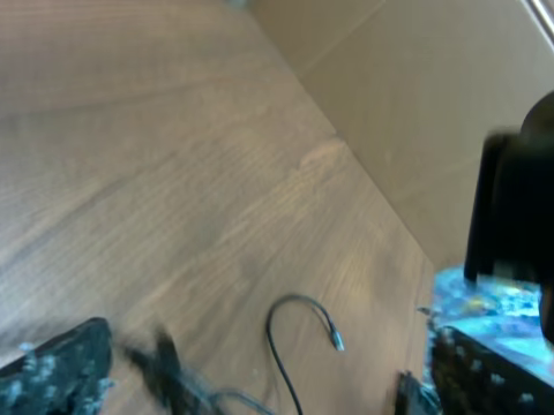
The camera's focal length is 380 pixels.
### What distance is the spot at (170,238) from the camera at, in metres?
Maybe 0.417 metres.

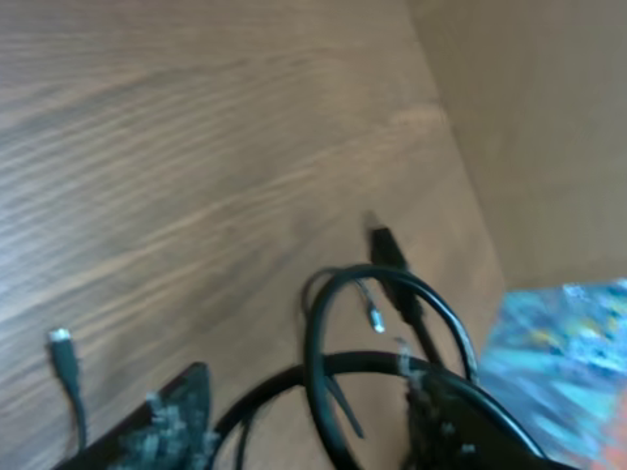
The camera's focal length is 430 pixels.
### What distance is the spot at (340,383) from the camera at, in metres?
Maybe 0.443 metres.

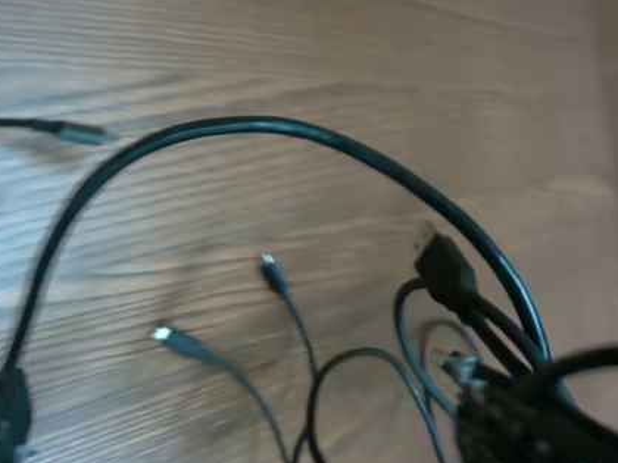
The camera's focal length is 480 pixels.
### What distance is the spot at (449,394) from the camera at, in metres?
Maybe 0.492 metres.

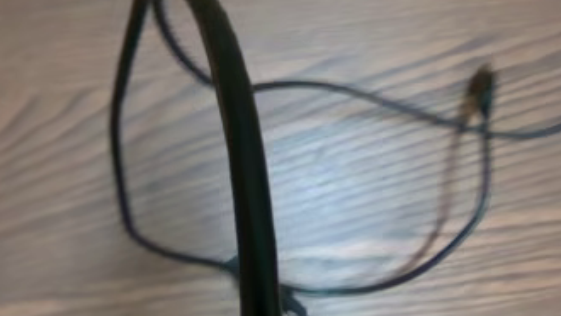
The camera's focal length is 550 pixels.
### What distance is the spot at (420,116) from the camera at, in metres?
Maybe 0.363 metres.

